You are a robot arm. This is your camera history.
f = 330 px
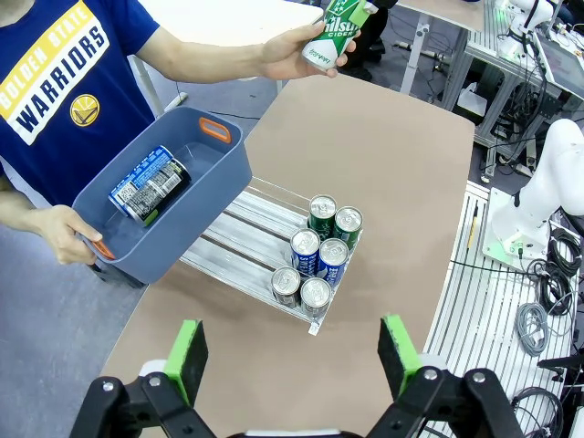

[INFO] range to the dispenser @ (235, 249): 28.1 inches.
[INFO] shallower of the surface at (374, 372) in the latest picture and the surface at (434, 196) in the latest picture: The surface at (374, 372) in the latest picture.
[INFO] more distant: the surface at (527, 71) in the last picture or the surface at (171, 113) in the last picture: The surface at (527, 71) in the last picture.
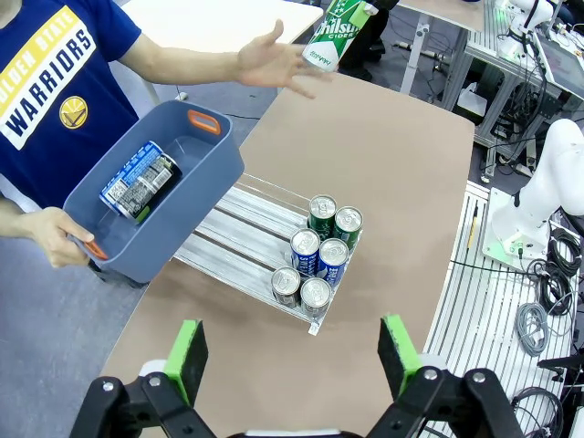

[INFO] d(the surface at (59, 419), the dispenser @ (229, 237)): 63.2 inches.
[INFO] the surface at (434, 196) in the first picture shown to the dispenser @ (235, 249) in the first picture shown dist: 19.7 inches.
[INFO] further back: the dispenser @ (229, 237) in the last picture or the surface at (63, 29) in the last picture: The dispenser @ (229, 237) in the last picture.
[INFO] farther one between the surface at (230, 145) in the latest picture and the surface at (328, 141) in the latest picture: The surface at (328, 141) in the latest picture.
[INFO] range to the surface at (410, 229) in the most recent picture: 28.9 inches.
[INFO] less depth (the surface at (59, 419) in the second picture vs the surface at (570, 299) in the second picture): The surface at (570, 299) in the second picture.
